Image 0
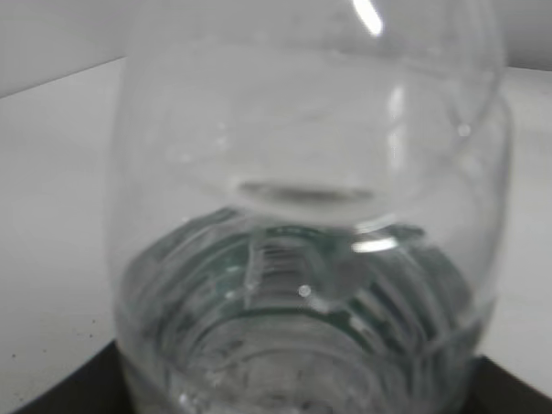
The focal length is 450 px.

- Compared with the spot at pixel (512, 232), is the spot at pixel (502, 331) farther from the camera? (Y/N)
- N
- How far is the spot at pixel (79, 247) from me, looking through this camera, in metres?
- ~0.219 m
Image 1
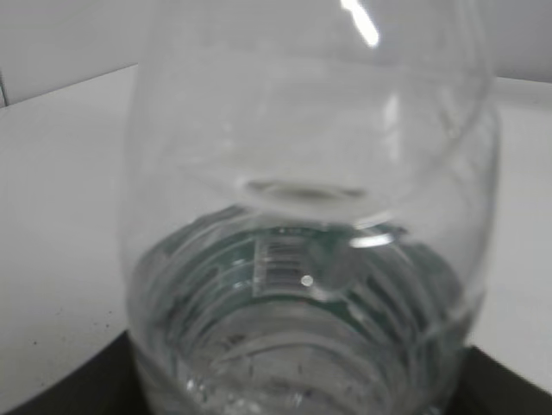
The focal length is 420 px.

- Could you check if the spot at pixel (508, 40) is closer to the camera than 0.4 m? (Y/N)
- N
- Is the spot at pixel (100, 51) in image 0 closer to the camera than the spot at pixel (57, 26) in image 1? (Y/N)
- N
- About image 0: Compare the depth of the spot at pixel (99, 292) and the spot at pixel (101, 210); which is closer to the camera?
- the spot at pixel (99, 292)
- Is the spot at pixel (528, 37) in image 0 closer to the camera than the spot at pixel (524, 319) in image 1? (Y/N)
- N
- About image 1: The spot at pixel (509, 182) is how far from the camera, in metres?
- ~0.286 m
